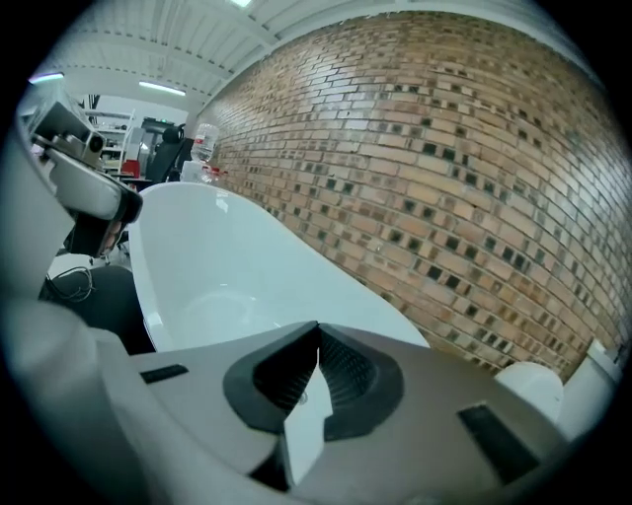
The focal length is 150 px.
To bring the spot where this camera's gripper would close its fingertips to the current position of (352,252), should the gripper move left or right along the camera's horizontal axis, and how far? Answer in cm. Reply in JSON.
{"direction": "right", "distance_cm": 15.5}

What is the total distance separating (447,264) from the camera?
0.41 metres

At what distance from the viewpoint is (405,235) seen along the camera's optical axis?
0.49 meters

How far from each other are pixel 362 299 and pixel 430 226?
36.0cm

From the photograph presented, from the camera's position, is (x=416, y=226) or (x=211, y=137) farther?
(x=211, y=137)

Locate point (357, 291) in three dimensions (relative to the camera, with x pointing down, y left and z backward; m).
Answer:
(0.164, -0.160, -0.554)

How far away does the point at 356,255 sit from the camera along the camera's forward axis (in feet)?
1.98

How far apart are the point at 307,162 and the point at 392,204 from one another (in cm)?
48.0

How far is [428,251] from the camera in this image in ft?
1.48

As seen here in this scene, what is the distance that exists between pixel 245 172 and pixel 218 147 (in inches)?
38.81

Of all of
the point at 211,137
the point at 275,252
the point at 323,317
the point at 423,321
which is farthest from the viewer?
the point at 211,137

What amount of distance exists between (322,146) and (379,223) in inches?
18.67

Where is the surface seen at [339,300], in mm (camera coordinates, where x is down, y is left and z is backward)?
(210, -92, -588)

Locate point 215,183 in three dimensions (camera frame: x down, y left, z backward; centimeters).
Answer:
(-52.2, 80.5, -100.4)

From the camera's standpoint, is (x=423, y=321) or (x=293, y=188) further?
(x=293, y=188)

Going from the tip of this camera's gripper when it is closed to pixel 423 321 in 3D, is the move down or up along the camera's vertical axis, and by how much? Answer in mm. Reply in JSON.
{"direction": "down", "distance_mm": 220}

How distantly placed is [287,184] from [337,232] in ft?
1.35

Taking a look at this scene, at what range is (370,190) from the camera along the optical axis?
0.55m

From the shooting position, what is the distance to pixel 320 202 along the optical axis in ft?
2.25

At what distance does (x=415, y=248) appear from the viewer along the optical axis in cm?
47.6

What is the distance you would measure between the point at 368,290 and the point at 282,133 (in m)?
1.02

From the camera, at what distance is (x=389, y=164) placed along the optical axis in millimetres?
496

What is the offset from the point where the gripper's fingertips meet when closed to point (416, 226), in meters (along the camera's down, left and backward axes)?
(-0.134, -0.359, -0.362)

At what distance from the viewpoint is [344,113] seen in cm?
56.8

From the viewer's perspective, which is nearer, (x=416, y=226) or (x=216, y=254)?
(x=416, y=226)

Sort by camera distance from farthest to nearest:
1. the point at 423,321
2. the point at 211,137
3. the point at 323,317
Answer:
the point at 211,137, the point at 323,317, the point at 423,321

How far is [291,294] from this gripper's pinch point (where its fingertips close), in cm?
63.3
